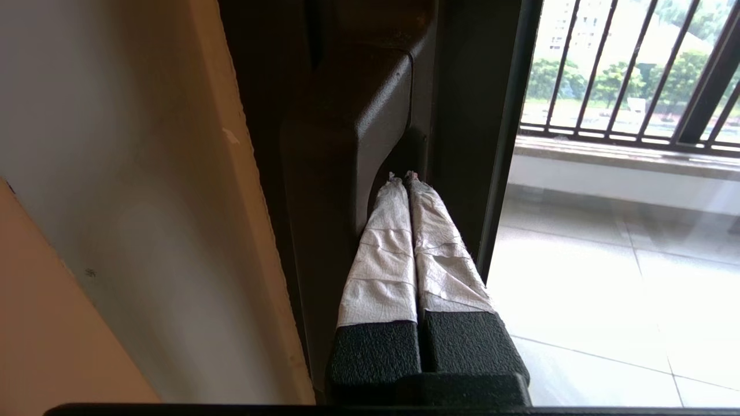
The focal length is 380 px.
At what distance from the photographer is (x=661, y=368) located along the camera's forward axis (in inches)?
44.18

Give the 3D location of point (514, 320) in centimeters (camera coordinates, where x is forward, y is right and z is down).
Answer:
(125.0, 47.1, 36.0)

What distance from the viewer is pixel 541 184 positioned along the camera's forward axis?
5.395 ft

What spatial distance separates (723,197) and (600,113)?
0.583 meters

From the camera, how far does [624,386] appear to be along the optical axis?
1.083 metres

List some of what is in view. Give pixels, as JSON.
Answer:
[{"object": "small black latch handle", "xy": [346, 127]}]

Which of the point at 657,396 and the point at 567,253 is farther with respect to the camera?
the point at 567,253

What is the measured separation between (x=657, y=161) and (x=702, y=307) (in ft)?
1.926

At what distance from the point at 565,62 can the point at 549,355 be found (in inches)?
42.83

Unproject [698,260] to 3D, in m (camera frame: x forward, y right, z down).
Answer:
(1.444, 1.253, 0.189)

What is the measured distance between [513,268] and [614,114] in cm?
77.2

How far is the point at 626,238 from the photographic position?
1535mm

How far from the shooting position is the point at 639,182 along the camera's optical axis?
154.3 centimetres

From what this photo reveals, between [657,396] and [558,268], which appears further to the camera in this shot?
[558,268]

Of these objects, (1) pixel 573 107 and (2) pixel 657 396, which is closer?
(2) pixel 657 396

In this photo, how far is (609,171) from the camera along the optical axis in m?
1.556

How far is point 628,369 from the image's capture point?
1122 millimetres

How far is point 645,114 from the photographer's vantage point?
151.1 centimetres
